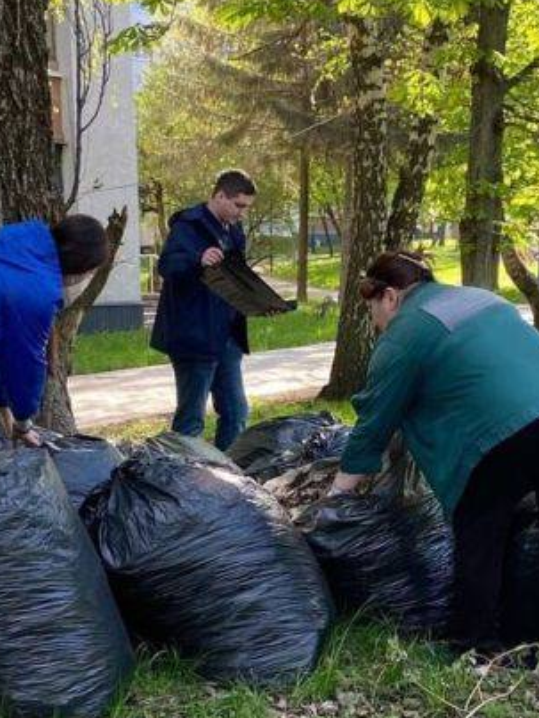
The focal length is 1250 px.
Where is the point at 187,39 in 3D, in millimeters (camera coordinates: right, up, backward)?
(-1756, 6835, -27541)

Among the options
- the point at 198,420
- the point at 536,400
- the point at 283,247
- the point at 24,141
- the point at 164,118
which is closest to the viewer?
the point at 536,400

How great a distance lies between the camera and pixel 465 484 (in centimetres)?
397

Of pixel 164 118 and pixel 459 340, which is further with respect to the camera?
pixel 164 118

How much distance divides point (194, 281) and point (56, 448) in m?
1.81

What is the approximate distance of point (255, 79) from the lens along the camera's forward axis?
78.9 feet

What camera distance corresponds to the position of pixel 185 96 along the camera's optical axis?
27226 millimetres

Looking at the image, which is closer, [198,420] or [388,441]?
[388,441]

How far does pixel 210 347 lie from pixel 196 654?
2569mm

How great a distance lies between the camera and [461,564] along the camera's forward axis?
4108 millimetres

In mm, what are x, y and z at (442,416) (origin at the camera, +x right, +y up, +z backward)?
(559, -188, -4023)

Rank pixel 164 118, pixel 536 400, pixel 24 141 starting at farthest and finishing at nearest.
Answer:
1. pixel 164 118
2. pixel 24 141
3. pixel 536 400

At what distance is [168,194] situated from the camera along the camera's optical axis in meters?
38.0

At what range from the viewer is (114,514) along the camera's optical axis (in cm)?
395

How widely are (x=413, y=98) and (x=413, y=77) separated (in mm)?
176

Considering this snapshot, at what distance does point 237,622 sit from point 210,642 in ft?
0.35

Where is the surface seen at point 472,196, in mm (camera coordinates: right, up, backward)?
(1189, 947, -7388)

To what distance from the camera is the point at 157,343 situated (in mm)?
6391

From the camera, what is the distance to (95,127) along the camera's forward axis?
22.7 meters

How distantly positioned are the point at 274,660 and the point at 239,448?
1.86m

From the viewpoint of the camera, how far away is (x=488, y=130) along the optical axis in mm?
7488

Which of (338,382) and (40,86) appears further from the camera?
(338,382)

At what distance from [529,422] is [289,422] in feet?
6.47
